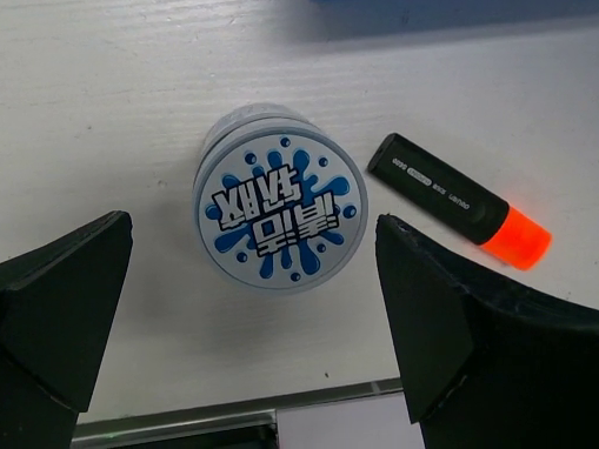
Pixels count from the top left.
How far does the orange-capped marker at pixel <419, 175> lie from the point of view of this shot (m)? No need to be exact. Number only. 0.23
Let me know whether the orange-capped marker at pixel <419, 175> exceeds 0.043 metres in width. Nope.
